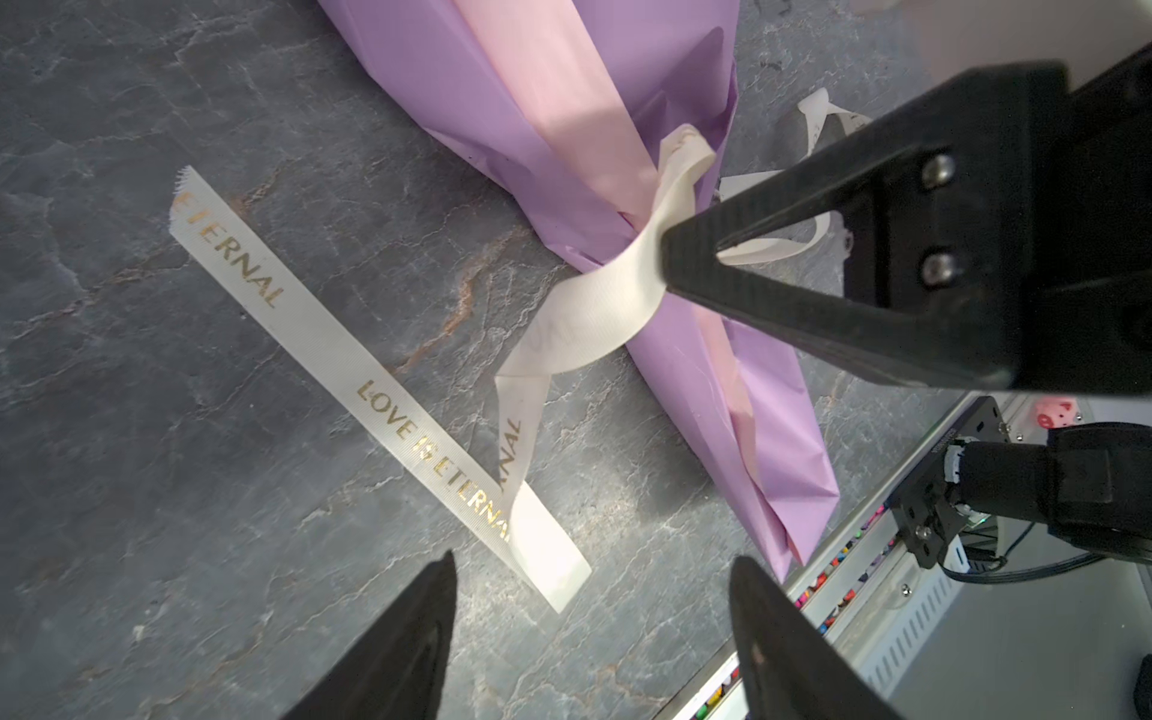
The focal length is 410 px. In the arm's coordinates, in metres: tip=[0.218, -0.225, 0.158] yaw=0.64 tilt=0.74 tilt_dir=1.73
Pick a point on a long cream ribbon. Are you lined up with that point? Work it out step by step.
Long cream ribbon: pixel (501, 513)
Going straight down, the gripper lands at: (475, 498)
Error right in the image ≈ 0.015 m
Error up in the image ≈ -0.010 m
Image right, in the arm's axes = (cos(yaw), sin(yaw)) = (cos(0.64), sin(0.64)) = (0.802, 0.597)
Image up, in the arm's axes = (-sin(yaw), cos(yaw)) = (-0.597, 0.802)
Move = error right × image right + error up × image up = 0.015 × (0.802, 0.597) + (-0.010) × (-0.597, 0.802) = (0.018, 0.001) m
Target = tip + move = (0.218, -0.225) + (0.018, 0.001) = (0.236, -0.224) m
Length of the move = √(0.018² + 0.001²) = 0.018 m
Lined up (within 0.02 m)? 0.018 < 0.02, so yes
